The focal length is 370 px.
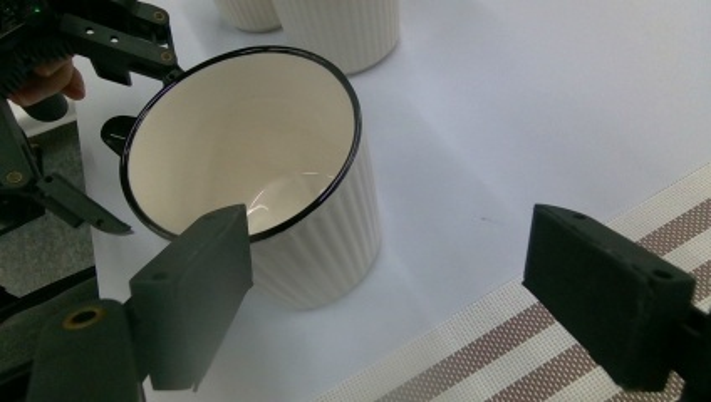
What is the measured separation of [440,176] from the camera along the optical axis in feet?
0.715

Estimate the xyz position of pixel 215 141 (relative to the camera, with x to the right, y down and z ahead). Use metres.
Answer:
(-0.065, -0.028, 0.171)

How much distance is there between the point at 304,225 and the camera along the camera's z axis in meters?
0.111

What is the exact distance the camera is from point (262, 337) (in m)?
0.187

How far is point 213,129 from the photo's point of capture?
0.548ft

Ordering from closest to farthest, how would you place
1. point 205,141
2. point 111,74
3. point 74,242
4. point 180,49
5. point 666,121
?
point 205,141 < point 111,74 < point 666,121 < point 180,49 < point 74,242

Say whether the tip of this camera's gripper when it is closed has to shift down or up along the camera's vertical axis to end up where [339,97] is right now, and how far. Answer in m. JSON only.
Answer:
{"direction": "up", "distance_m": 0.047}

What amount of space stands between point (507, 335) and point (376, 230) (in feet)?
0.260

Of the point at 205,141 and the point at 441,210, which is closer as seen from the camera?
the point at 205,141

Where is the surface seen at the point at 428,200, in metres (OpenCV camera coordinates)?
(0.043, 0.000, 0.212)

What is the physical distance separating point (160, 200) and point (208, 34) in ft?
0.787

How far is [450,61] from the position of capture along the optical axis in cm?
26.2

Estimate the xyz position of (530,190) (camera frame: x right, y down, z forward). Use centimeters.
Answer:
(9.9, -0.6, 20.5)

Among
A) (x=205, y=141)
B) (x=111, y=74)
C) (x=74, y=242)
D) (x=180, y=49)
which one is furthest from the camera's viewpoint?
(x=74, y=242)

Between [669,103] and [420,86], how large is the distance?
15.1 cm

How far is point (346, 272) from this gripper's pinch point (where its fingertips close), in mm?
60

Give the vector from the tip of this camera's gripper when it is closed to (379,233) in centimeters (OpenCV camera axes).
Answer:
(0.5, 1.1, 8.4)

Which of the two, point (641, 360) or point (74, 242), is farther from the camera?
point (74, 242)

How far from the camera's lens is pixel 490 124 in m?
0.231

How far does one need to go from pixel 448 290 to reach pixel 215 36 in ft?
0.940

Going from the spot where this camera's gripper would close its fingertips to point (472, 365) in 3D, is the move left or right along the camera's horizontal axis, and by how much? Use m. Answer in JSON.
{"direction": "right", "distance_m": 0.045}

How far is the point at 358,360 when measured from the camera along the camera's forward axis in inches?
6.90

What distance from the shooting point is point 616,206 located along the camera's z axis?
0.193m

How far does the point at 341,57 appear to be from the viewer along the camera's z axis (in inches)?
9.84

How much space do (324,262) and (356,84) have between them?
16.5cm

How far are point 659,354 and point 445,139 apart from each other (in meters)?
0.180
